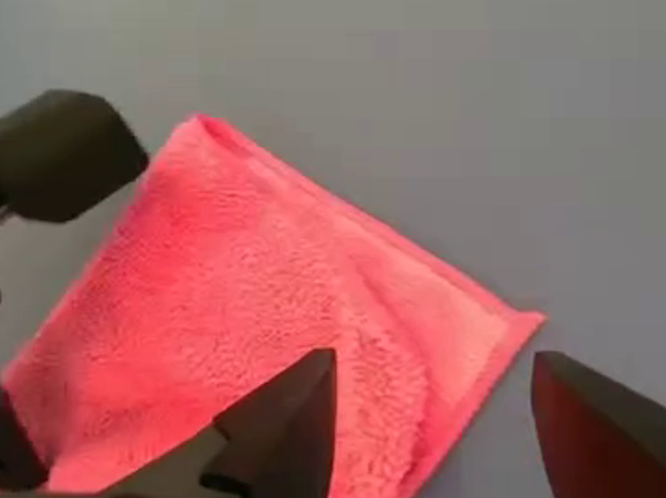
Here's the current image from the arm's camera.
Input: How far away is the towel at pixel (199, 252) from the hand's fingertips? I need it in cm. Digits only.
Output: 13.1
